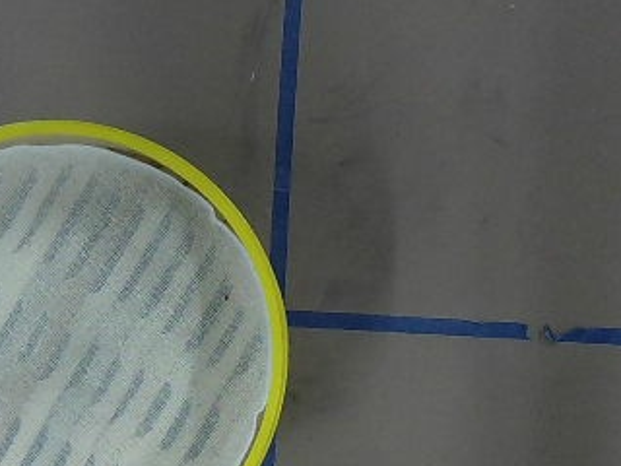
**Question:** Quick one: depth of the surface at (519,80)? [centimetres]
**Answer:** Roughly 55.2 cm from the viewpoint.

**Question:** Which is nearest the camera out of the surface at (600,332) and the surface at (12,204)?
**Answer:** I'd say the surface at (12,204).

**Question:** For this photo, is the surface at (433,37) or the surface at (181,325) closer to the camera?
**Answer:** the surface at (181,325)

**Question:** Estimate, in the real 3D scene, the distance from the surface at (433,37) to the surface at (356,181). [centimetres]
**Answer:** roughly 9.9 cm

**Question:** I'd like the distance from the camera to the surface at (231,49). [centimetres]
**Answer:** 54.3 cm or so.

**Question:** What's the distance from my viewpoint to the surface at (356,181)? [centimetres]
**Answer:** Looks like 54.4 cm.

